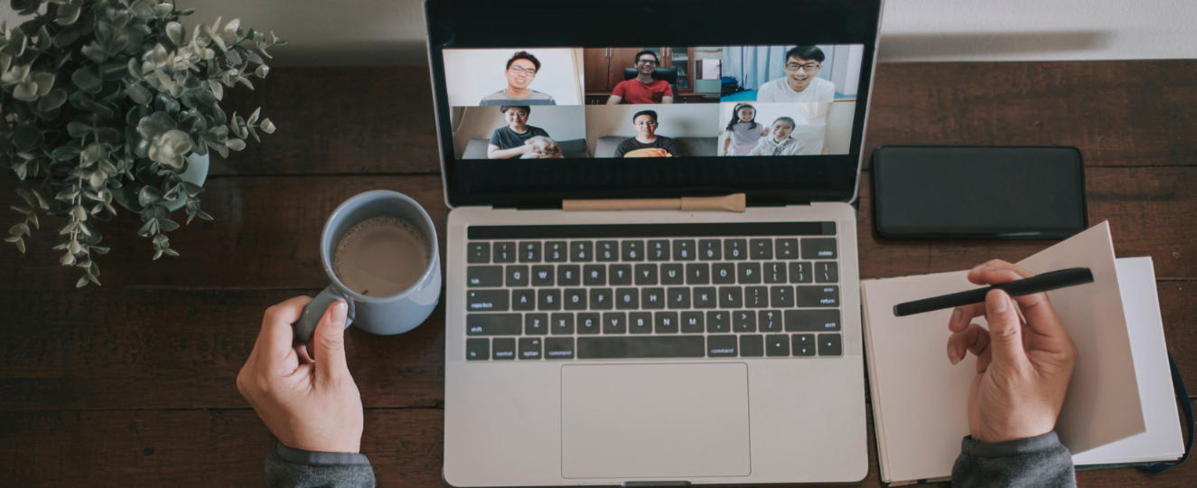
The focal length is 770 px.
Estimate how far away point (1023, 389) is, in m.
0.51
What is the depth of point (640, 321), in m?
0.56
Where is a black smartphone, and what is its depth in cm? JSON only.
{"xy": [978, 192], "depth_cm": 59.5}
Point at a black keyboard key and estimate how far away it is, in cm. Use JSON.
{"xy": [641, 347], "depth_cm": 55.6}
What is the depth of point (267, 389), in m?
0.51
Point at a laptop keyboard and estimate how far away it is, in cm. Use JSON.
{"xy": [652, 291], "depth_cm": 56.4}
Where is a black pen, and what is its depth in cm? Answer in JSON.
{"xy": [1006, 287], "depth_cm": 50.0}
